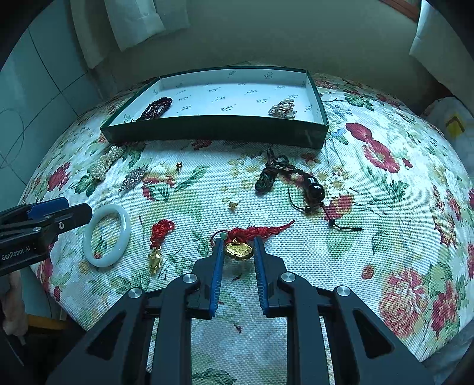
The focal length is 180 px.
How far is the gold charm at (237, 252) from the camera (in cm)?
13.3
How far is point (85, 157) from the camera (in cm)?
24.1
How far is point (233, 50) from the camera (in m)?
0.449
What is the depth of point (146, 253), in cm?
14.0
